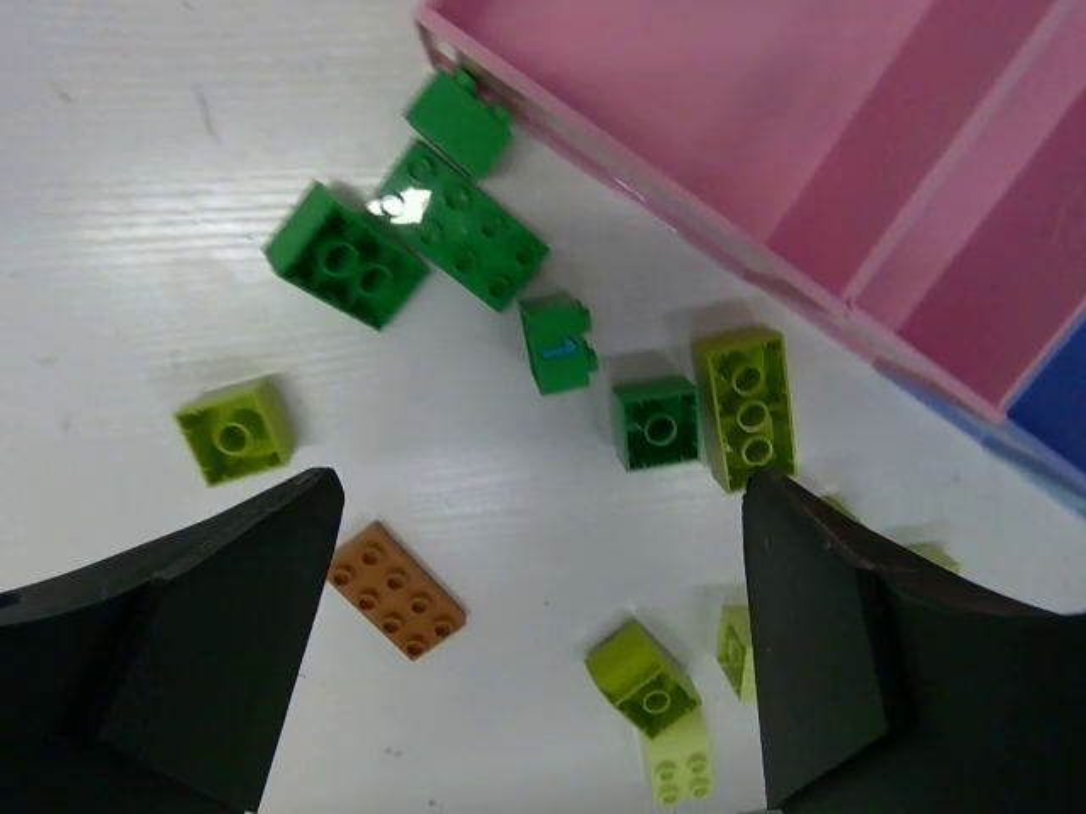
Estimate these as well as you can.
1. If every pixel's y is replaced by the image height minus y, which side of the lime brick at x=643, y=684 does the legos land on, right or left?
left
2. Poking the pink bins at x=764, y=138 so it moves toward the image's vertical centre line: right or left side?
right
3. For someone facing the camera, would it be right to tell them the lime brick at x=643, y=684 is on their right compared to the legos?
no
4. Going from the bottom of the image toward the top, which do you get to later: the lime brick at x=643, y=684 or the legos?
the legos
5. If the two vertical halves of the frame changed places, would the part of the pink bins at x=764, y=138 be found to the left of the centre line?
yes
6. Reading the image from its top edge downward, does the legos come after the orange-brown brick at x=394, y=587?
no
